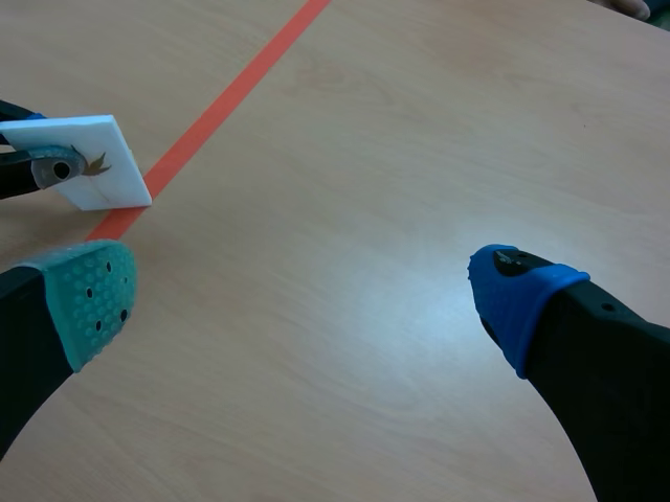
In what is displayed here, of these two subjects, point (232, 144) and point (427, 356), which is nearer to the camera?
point (427, 356)

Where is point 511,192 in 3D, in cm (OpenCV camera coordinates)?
(15.1, -5.0, 36.3)

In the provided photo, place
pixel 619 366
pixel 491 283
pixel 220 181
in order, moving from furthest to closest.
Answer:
1. pixel 220 181
2. pixel 491 283
3. pixel 619 366

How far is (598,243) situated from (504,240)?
86 millimetres

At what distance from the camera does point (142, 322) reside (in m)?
0.281

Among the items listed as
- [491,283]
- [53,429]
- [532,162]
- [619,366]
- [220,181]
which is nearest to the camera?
[619,366]

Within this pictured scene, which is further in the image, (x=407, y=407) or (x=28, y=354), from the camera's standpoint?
(x=407, y=407)

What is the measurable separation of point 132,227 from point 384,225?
0.196 meters

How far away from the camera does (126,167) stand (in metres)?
0.271

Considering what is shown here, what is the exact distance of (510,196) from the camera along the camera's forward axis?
361 millimetres

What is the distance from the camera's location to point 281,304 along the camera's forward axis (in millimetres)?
298

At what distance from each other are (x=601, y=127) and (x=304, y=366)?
14.86 inches

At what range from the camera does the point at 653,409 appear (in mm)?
61

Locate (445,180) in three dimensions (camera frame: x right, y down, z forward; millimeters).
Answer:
(92, -60, 362)

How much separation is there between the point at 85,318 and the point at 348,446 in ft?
0.696

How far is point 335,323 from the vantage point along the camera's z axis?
0.296 metres

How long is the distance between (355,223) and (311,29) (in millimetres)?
236

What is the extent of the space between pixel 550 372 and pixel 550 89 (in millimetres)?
431

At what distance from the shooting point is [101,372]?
0.265 metres

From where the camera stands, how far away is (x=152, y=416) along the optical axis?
10.11 inches

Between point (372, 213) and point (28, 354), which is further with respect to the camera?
point (372, 213)

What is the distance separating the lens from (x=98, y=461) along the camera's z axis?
0.243 m

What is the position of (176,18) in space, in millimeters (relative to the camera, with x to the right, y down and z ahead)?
(-170, -238, 417)
